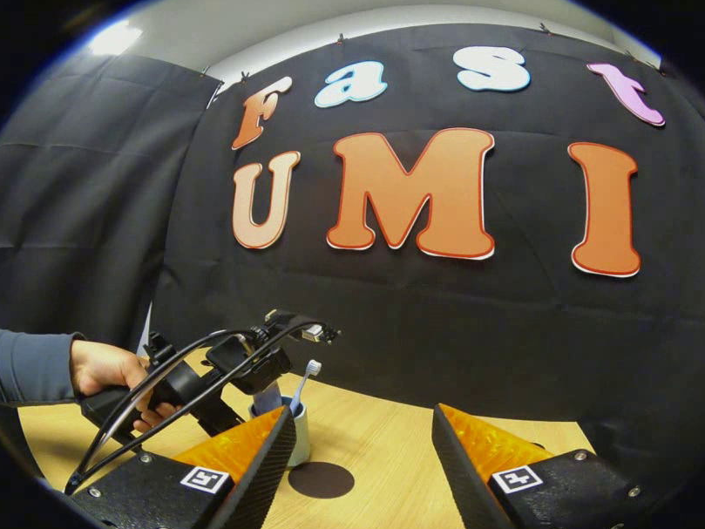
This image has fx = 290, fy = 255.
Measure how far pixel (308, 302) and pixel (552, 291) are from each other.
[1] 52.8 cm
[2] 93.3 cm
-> 1
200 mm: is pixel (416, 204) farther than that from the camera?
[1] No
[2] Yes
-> 2
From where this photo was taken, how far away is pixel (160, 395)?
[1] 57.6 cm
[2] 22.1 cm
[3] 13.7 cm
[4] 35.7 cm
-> 2
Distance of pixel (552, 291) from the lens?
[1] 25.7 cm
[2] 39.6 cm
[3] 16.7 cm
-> 2
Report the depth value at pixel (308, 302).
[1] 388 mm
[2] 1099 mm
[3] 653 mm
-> 3
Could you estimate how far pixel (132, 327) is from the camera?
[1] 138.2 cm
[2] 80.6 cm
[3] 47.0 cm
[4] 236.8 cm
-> 2
